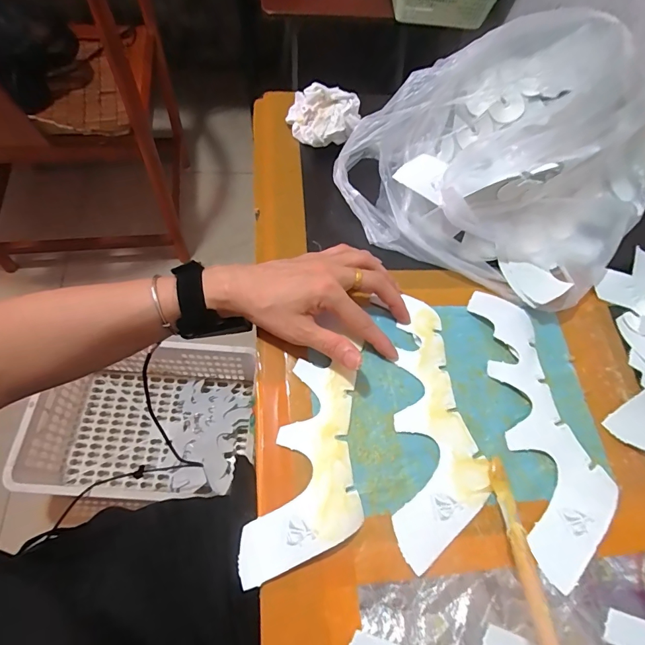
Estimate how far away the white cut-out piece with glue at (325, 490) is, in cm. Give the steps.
Endpoints: (333, 363), (265, 583)
Actual span ≈ 17.6 cm
Span in pixels = √((333 − 265)² + (583 − 363)²) = 230 px
Focal length ≈ 400 px
Depth = focal length × actual span ÷ span in pixels = 400 × 17.6 ÷ 230 = 30.6 cm
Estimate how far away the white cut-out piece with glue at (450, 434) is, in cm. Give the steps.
Endpoints: (422, 301), (419, 575)
Actual span ≈ 22.6 cm
Span in pixels = √((422 − 419)² + (575 − 301)²) = 274 px
Depth = focal length × actual span ÷ span in pixels = 400 × 22.6 ÷ 274 = 33.0 cm
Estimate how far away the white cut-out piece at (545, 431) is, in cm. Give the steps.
Endpoints: (491, 294), (568, 595)
Actual span ≈ 26.0 cm
Span in pixels = √((568 − 491)² + (595 − 294)²) = 311 px
Depth = focal length × actual span ÷ span in pixels = 400 × 26.0 ÷ 311 = 33.4 cm
